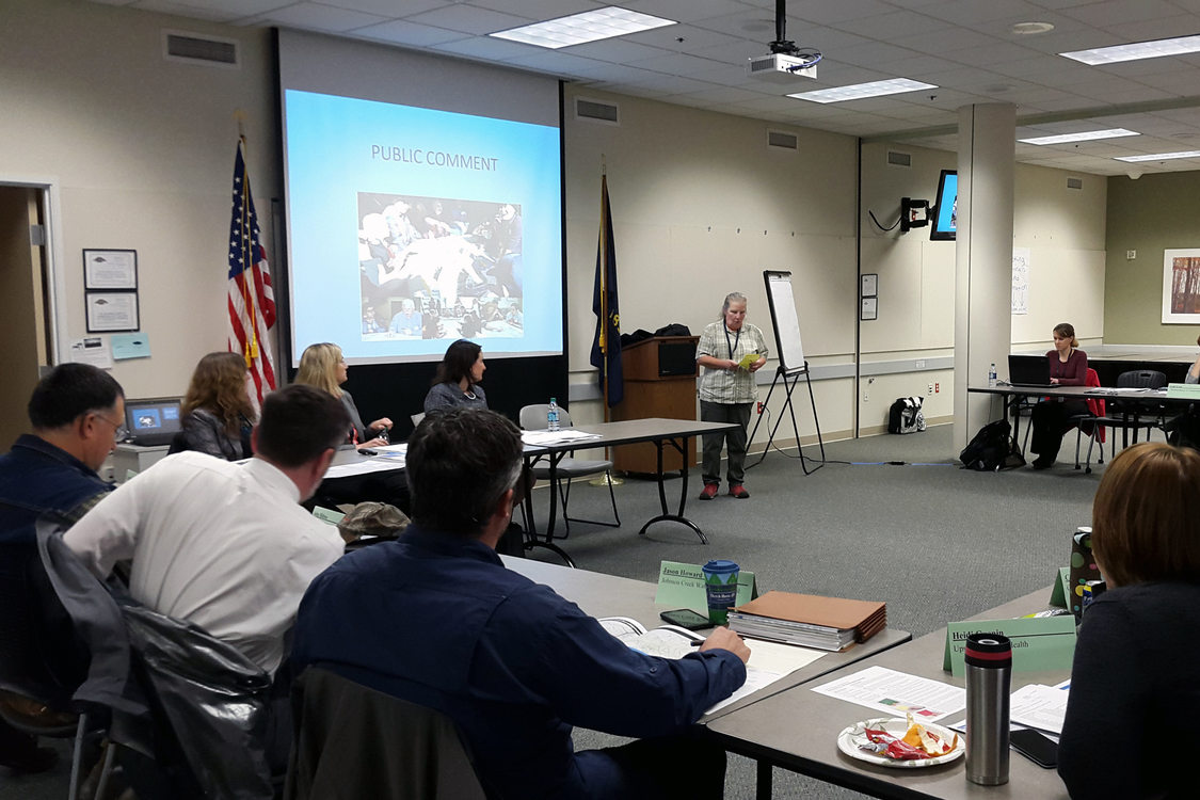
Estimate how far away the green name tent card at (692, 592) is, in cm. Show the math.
Edges: (657, 584), (758, 595)
Physical size ≈ 24.1 cm
Size in the image = √((758 − 657)² + (595 − 584)²) = 102 px
Focal length ≈ 1050 px
Depth = focal length × physical size ÷ size in the image = 1050 × 24.1 ÷ 102 = 248.1 cm
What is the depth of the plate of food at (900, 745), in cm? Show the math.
Edges: (836, 742), (964, 741)
Physical size ≈ 20.5 cm
Size in the image = √((964 − 836)² + (742 − 741)²) = 128 px
Depth = focal length × physical size ÷ size in the image = 1050 × 20.5 ÷ 128 = 168.2 cm
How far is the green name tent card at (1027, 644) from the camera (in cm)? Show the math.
Edges: (945, 648), (1075, 642)
Physical size ≈ 25.5 cm
Size in the image = √((1075 − 945)² + (648 − 642)²) = 130 px
Depth = focal length × physical size ÷ size in the image = 1050 × 25.5 ÷ 130 = 206.0 cm
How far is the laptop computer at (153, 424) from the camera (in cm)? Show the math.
Edges: (125, 421), (179, 421)
Physical size ≈ 29.9 cm
Size in the image = 179 − 125 = 54 px
Depth = focal length × physical size ÷ size in the image = 1050 × 29.9 ÷ 54 = 581.4 cm
